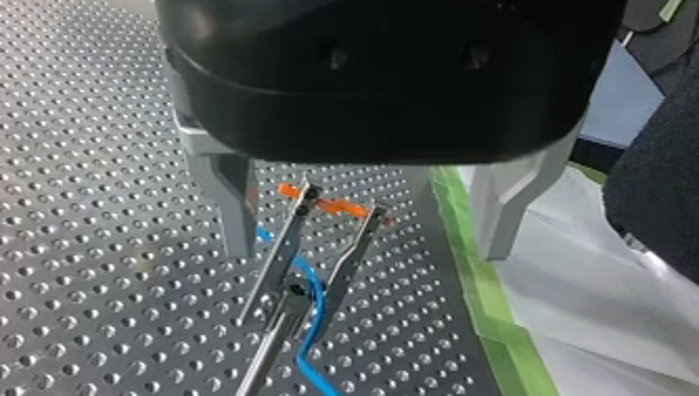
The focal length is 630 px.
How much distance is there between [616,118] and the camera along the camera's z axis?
103.9cm

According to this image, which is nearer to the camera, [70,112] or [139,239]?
[139,239]

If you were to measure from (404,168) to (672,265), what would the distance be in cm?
38.1

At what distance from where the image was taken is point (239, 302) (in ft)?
1.292

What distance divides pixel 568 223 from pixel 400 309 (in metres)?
0.385

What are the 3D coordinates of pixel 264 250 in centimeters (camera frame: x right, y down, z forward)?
(-6.1, 3.7, 45.1)

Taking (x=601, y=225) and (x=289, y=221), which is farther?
(x=601, y=225)

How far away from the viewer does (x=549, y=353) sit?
49.1 cm

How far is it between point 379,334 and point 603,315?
0.901 feet

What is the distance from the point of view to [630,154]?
0.892 metres

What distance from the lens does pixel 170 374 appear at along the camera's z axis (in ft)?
1.083

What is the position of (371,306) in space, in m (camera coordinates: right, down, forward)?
(0.015, 0.077, 0.447)

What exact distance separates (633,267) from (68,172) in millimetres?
637

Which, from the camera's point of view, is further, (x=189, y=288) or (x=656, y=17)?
(x=656, y=17)

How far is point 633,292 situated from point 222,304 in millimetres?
486

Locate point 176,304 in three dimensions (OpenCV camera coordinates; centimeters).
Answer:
(-10.2, 6.3, 37.0)

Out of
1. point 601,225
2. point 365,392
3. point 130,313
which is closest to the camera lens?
point 130,313

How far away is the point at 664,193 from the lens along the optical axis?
82.6 centimetres

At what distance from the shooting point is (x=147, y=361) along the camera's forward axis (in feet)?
1.074

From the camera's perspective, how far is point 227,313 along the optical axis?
1.252 feet

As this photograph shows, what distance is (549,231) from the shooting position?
71.4cm

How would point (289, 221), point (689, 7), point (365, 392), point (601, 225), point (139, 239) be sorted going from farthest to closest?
point (689, 7) → point (601, 225) → point (139, 239) → point (365, 392) → point (289, 221)

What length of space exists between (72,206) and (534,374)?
0.339m
